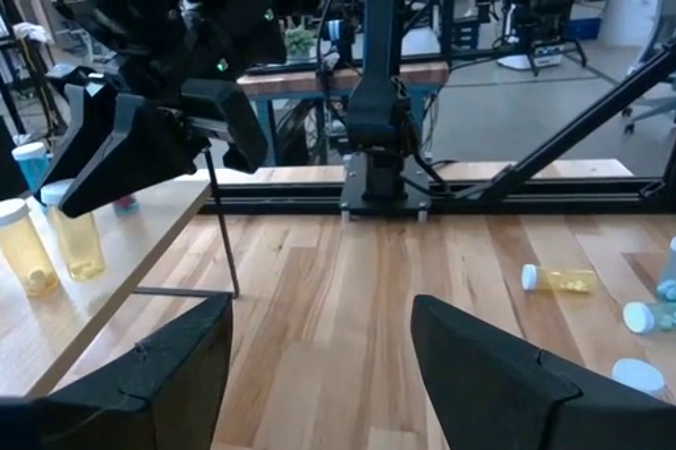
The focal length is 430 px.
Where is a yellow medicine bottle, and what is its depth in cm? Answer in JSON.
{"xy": [3, 217], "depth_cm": 26.3}
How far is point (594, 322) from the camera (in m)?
0.395
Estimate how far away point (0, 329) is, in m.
0.257
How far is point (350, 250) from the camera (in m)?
0.549
